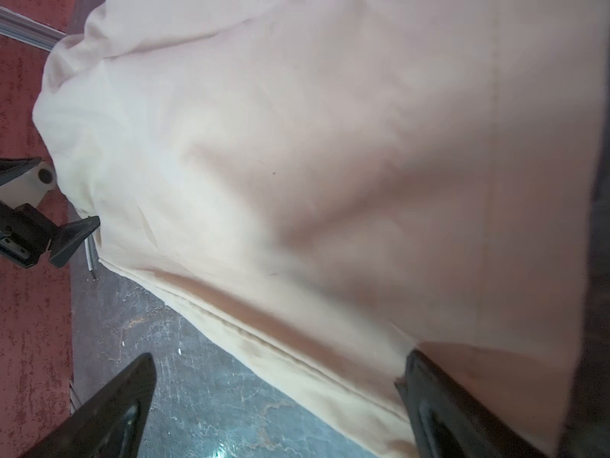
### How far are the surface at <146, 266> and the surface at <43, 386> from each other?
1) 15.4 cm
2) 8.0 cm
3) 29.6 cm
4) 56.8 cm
4)

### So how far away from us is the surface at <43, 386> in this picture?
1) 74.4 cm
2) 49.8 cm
2)

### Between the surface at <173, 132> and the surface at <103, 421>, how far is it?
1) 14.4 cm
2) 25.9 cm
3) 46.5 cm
1)

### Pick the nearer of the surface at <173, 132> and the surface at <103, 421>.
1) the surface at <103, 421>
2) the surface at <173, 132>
1)

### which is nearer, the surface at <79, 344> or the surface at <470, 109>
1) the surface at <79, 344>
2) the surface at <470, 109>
2)

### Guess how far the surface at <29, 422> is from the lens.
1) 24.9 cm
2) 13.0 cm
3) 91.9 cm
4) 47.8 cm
4)

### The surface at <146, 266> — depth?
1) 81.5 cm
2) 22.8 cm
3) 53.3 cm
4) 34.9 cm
2)

